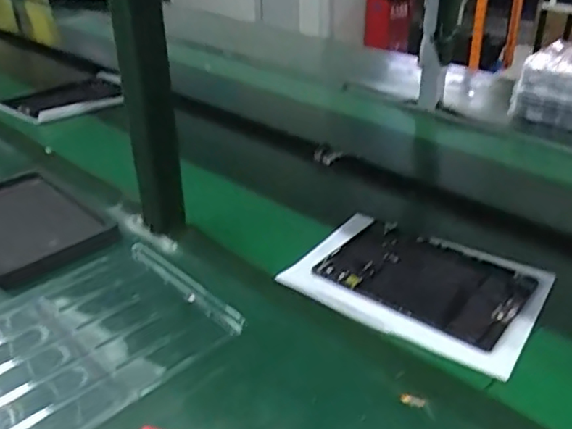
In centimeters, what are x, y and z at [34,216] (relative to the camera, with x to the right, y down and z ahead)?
(-35.4, 0.3, 84.2)

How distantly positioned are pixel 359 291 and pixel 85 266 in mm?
341

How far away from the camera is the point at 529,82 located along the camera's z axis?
1.200 meters

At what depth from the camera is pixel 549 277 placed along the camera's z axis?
69.8 cm

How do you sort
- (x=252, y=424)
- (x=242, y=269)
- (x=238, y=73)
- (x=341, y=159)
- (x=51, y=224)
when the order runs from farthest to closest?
(x=238, y=73) > (x=341, y=159) > (x=51, y=224) > (x=242, y=269) > (x=252, y=424)

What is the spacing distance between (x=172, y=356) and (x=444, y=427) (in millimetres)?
276

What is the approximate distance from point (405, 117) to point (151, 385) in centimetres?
100.6

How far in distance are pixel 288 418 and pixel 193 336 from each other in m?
0.150

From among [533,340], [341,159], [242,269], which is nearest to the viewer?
[533,340]

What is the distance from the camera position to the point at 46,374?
59.2 cm

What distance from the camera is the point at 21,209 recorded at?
86.8cm

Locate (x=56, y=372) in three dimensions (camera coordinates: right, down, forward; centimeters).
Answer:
(-22.7, 15.7, 59.2)

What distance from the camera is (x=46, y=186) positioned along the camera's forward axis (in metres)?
0.938

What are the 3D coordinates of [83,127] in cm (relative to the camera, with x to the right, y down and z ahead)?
(-43.3, -18.8, 127.3)

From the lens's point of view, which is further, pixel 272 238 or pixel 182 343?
pixel 272 238

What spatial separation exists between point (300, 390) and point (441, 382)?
137 mm

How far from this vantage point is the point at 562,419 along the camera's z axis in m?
0.504

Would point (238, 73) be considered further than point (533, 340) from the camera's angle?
Yes

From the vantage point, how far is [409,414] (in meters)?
0.518

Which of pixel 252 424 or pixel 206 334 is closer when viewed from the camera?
pixel 252 424

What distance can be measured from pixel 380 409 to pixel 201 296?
0.260 metres

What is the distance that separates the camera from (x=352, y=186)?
0.988m

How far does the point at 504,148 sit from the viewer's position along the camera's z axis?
1258mm
